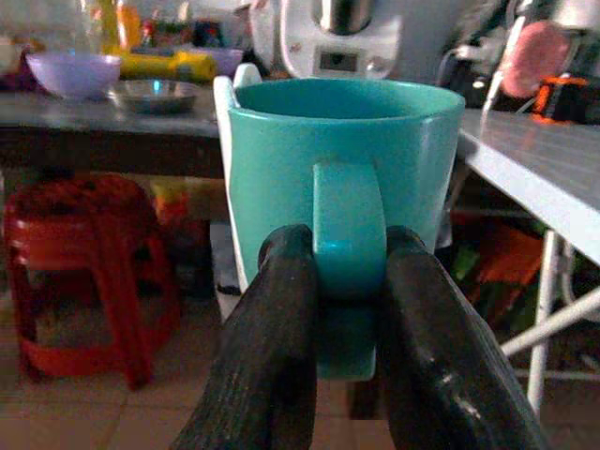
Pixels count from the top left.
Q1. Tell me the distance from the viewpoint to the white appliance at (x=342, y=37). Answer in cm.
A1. around 91.8 cm

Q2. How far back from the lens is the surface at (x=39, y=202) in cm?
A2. around 86.0 cm

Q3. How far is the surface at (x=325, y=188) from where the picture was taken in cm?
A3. around 8.6 cm

